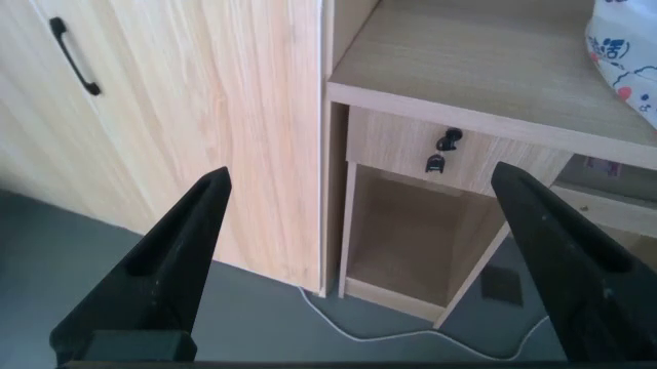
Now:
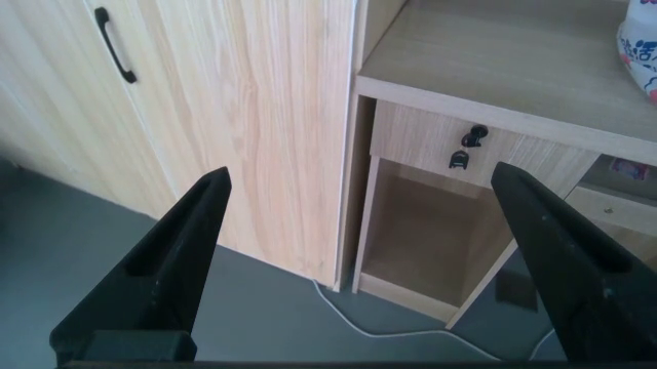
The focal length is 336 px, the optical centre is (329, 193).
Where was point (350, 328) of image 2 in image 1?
[338, 334]
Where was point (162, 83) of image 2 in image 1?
[128, 95]
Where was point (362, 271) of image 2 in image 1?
[348, 275]
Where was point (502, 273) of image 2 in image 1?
[486, 271]
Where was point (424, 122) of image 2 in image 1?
[398, 127]
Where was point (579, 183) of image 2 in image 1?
[555, 183]
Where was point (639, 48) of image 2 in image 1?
[606, 46]
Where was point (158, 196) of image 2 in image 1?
[135, 209]
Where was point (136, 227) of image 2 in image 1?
[114, 241]
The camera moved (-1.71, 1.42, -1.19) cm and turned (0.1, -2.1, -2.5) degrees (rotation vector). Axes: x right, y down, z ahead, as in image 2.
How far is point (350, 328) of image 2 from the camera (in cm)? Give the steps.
In image 1: (338, 334)
Lens distortion: small
Without the rotation = (338, 334) rotated by (-0.1, 2.1, 2.5) degrees = (344, 335)
Parallax in y = 335 − 328 = 7 px, too small to triangulate
Depth by eye ≈ 90.8 cm
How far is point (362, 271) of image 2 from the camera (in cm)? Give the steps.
In image 1: (348, 275)
Lens distortion: small
Without the rotation = (348, 275) rotated by (-0.1, 2.1, 2.5) degrees = (357, 277)
Parallax in y = 277 − 271 = 6 px, too small to triangulate
Depth by eye ≈ 88.0 cm
